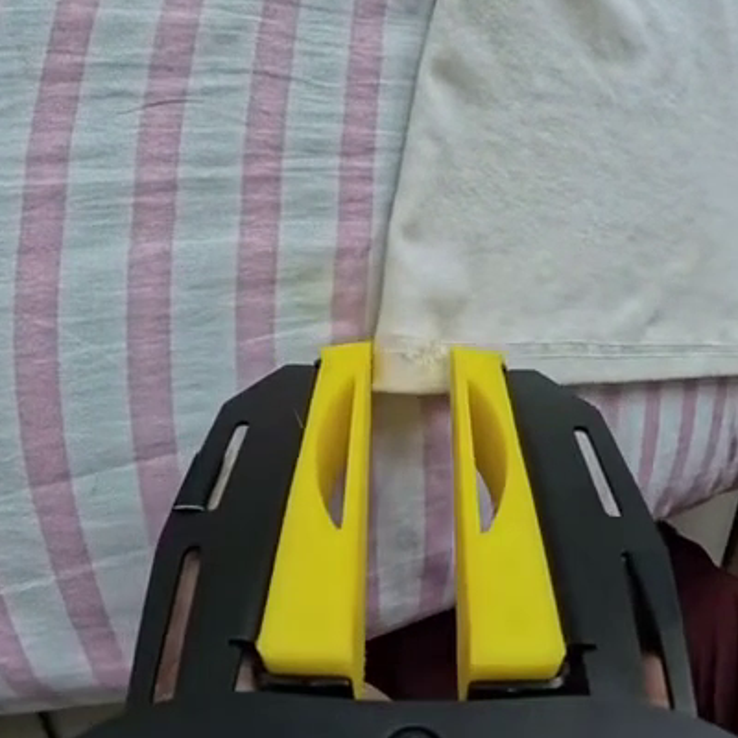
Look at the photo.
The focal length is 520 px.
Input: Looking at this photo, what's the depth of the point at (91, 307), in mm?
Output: 141 millimeters
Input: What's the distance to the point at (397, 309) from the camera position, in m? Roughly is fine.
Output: 0.18 meters
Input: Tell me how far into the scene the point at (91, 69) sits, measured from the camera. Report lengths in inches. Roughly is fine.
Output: 5 inches
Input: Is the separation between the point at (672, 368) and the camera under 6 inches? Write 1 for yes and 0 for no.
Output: 0
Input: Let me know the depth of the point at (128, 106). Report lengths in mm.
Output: 137 millimeters
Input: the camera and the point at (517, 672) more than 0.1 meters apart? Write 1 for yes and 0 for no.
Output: 0
